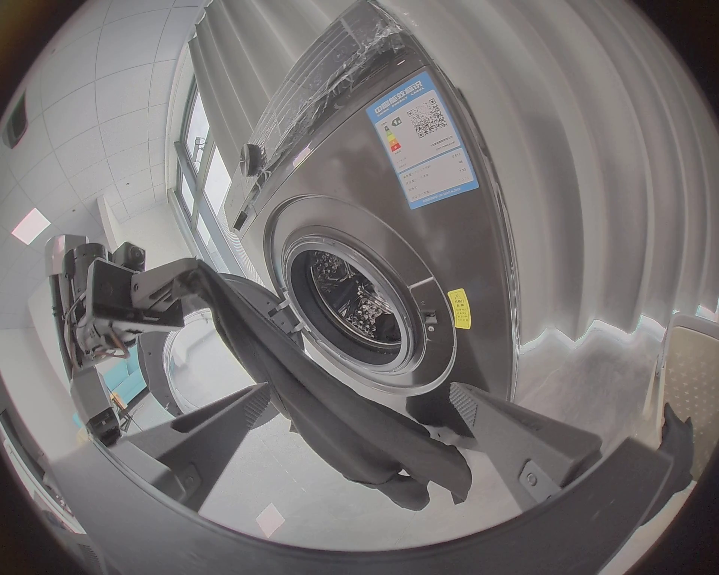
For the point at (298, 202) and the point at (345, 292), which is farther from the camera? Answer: the point at (345, 292)
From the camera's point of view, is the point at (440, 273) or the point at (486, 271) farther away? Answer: the point at (440, 273)
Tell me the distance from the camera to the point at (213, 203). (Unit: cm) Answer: 201.6 cm
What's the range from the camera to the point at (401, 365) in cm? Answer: 34.4 cm
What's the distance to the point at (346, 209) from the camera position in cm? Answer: 23.1 cm
